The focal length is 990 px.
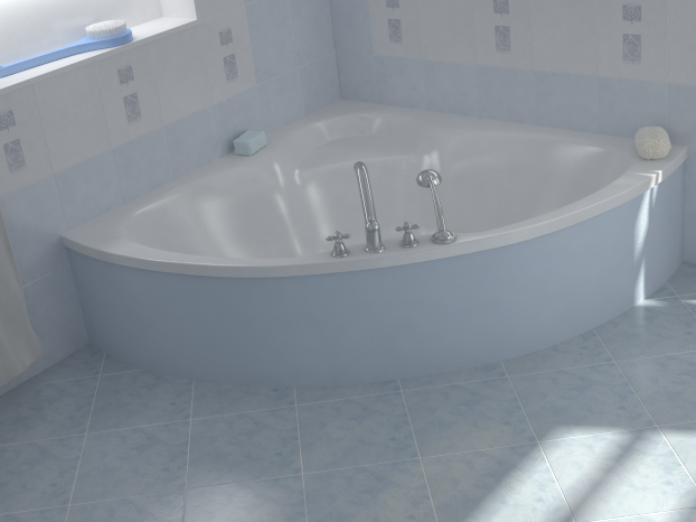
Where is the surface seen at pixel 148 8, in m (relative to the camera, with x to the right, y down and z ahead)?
(-0.76, -0.97, 3.71)

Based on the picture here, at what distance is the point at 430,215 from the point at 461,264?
0.89 m

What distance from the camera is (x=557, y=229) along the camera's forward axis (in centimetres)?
311

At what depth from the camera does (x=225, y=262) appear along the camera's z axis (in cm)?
306

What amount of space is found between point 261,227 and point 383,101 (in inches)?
33.9

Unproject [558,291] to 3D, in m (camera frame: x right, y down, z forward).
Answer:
(0.67, 0.09, 3.22)

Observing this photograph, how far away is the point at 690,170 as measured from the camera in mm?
3522

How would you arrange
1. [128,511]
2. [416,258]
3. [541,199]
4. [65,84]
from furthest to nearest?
1. [541,199]
2. [65,84]
3. [416,258]
4. [128,511]

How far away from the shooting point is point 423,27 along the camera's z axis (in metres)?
3.97

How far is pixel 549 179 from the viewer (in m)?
3.74

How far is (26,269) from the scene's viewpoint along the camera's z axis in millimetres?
3314

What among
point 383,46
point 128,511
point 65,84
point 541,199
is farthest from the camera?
point 383,46

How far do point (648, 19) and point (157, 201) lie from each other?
1825 millimetres

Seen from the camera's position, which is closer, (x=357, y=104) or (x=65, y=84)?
(x=65, y=84)

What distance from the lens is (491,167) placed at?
3.83 meters

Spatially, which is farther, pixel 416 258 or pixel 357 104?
pixel 357 104

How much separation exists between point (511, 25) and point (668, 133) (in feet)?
2.27

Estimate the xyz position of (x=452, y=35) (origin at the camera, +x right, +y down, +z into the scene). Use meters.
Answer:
(0.41, -0.89, 3.90)

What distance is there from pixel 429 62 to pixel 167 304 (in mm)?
1549

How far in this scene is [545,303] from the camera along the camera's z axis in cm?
321

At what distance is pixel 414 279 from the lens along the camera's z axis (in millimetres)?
3052

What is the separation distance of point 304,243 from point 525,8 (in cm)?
121

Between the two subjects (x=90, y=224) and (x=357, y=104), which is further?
(x=357, y=104)
